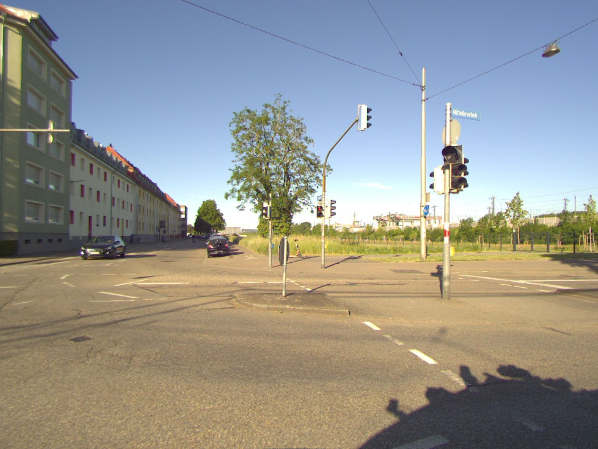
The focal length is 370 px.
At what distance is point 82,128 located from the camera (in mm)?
44080

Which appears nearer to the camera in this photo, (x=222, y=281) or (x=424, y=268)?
(x=222, y=281)

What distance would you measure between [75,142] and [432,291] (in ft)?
131

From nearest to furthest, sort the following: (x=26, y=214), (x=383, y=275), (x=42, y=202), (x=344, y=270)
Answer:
(x=383, y=275)
(x=344, y=270)
(x=26, y=214)
(x=42, y=202)

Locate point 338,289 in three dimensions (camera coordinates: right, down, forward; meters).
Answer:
(0.98, 1.52, 9.03)

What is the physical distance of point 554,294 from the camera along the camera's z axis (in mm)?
8920

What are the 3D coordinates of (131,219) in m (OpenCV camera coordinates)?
(-29.75, -0.85, 65.16)

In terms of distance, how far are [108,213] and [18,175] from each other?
24766 mm

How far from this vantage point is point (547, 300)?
7.96 metres

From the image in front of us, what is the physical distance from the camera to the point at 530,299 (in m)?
8.01

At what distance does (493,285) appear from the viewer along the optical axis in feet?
34.3

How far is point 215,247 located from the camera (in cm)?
2728

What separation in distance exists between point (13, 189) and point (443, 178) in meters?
30.8

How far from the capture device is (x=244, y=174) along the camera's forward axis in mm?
37444

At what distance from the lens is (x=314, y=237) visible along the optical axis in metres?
33.2

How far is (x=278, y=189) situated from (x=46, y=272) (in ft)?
90.5

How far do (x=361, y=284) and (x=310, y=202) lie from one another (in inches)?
1295

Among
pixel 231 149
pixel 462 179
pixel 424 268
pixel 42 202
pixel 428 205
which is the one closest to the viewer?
pixel 462 179

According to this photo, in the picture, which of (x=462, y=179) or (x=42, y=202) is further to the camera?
(x=42, y=202)

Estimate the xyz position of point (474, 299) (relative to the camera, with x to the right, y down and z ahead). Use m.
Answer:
(3.71, 1.52, 7.78)

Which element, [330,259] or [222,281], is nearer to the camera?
[222,281]

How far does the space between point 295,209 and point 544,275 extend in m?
26.9

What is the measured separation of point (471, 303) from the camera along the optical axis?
24.2ft
